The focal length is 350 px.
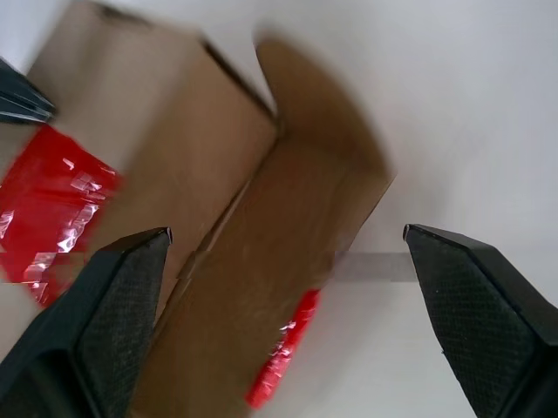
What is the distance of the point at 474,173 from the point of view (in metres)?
0.106

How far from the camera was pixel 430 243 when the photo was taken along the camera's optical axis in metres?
0.089

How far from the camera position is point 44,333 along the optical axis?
0.183 feet

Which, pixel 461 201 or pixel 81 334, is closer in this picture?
pixel 81 334

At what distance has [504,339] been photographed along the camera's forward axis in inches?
2.43

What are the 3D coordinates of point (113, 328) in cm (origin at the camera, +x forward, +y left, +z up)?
(6.4, 3.0, -2.3)

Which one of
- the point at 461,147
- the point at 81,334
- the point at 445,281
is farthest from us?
the point at 461,147

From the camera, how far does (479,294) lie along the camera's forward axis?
68mm

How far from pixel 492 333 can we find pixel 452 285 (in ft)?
0.048

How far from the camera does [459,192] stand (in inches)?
4.19

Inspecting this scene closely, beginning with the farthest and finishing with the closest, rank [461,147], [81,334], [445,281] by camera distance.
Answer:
[461,147], [445,281], [81,334]

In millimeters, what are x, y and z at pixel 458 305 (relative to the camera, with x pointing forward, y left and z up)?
(76, -41, -22)

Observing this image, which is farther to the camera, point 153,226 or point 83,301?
point 153,226

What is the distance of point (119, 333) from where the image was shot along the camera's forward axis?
6.6 cm

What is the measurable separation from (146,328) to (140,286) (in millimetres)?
11

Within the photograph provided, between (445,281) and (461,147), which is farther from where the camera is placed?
(461,147)

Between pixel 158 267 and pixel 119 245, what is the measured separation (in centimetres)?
1.5

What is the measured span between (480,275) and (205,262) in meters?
0.103

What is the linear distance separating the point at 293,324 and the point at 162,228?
5.1cm

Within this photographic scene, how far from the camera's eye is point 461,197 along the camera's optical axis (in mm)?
106

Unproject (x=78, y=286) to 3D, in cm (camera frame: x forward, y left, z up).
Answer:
(6.4, 3.7, -1.5)

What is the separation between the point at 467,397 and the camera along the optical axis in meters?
0.072

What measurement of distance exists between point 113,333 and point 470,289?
2.82 inches
